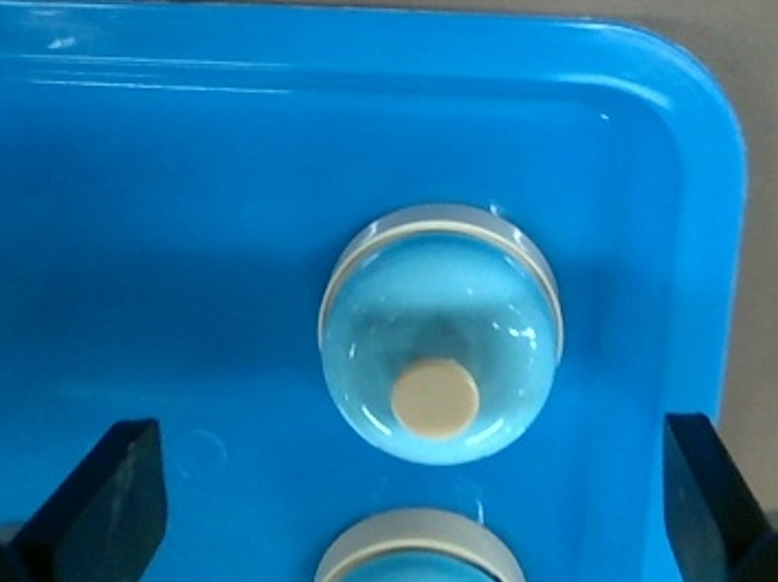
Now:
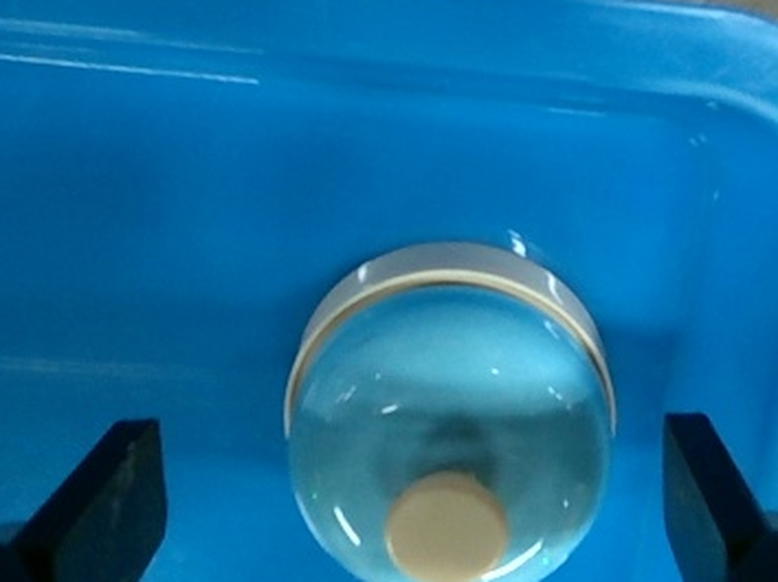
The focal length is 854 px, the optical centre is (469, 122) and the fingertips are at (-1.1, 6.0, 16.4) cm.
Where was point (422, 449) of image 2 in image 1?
[416, 343]
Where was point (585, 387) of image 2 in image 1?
[533, 299]
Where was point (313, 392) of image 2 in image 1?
[338, 312]
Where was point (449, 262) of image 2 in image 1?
[434, 216]
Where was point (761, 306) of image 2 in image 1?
[657, 235]
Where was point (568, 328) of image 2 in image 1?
[523, 261]
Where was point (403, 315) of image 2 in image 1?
[400, 254]
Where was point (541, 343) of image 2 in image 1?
[502, 270]
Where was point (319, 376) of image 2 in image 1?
[342, 300]
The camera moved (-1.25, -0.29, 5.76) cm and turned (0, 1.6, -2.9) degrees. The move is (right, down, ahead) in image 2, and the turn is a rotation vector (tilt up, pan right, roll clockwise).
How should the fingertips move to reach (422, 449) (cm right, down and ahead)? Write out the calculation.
Match in image 1: (416, 343)
Lens distortion: small
With the camera's turn undone = (416, 343) rotated by (0, -1.6, 2.9) degrees = (381, 340)
Shift in y = 340 - 449 = -109 px
Pixels from centre = 340 - 122 = 218 px
Depth = (focal length * move down - pixels from centre * move ahead) / shift = (854 * (-0.29) - 218 * 5.76) / (-109) = (-247.66 - 1255.68) / (-109) = -1503.34 / (-109) = 13.8 cm
Right of the camera = (x - centre x) * depth / focal length = (422 - 469) * 13.8 / 854 = -0.8 cm
Down from the camera = (y - centre y) * depth / focal length = (449 - 122) * 13.8 / 854 = 5.3 cm
Offset = (right, down, depth) - fingertips = (-0.8, 5.3, 13.8) - (-1.1, 6.0, 16.4) = (0.3, -0.7, -2.6) cm
Would the fingertips close on that exact spot? yes
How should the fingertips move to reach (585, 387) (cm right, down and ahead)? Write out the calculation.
Match in image 1: (533, 299)
Lens distortion: small
With the camera's turn undone = (533, 299) rotated by (0, -1.6, 2.9) degrees = (500, 301)
Shift in y = 301 - 387 = -86 px
Pixels from centre = 301 - 122 = 179 px
Depth = (focal length * move down - pixels from centre * move ahead) / shift = (854 * (-0.29) - 179 * 5.76) / (-86) = (-247.66 - 1031.04) / (-86) = -1278.7 / (-86) = 14.9 cm
Right of the camera = (x - centre x) * depth / focal length = (585 - 469) * 14.9 / 854 = 2.0 cm
Down from the camera = (y - centre y) * depth / focal length = (387 - 122) * 14.9 / 854 = 4.6 cm
Offset = (right, down, depth) - fingertips = (2.0, 4.6, 14.9) - (-1.1, 6.0, 16.4) = (3.1, -1.4, -1.5) cm
Would the fingertips close on that exact spot? maybe
